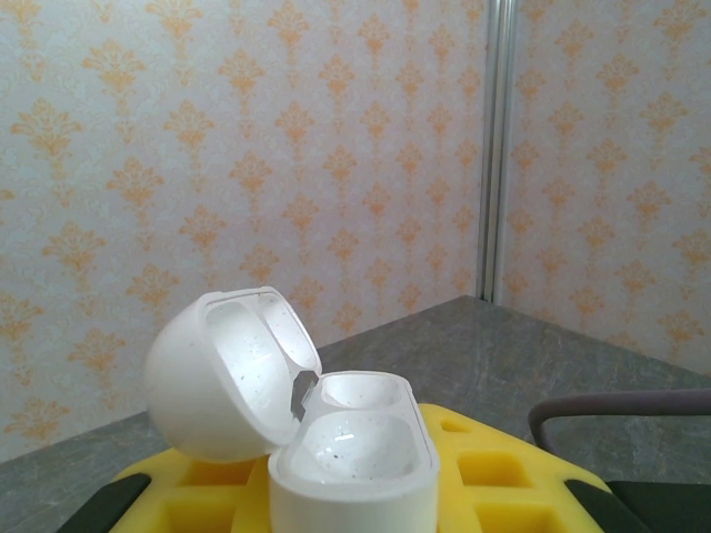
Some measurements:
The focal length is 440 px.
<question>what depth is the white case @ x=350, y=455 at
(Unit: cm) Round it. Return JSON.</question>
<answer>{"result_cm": 6}</answer>
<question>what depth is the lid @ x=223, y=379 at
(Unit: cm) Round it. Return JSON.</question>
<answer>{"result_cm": 5}</answer>
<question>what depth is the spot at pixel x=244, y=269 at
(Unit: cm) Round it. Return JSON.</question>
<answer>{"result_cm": 60}</answer>
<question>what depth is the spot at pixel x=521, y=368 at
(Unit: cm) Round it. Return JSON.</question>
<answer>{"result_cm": 62}</answer>
